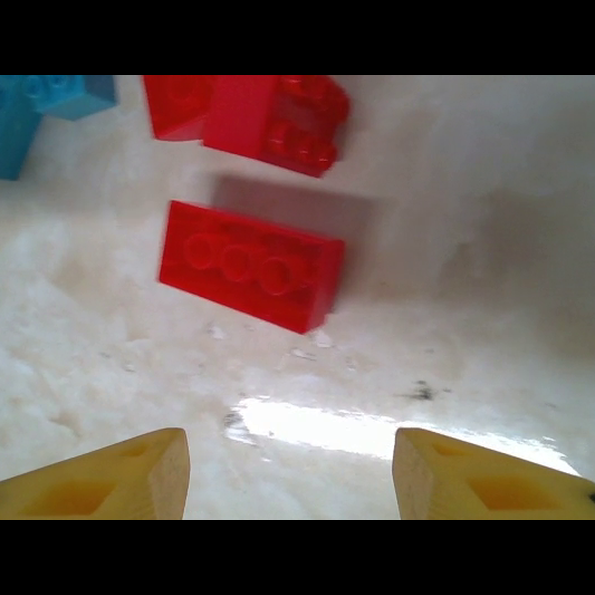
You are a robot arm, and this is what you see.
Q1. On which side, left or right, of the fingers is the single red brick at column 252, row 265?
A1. left

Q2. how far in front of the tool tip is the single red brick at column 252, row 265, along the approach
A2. 7.0 centimeters

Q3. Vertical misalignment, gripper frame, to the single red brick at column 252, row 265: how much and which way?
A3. up by 1.3 centimeters

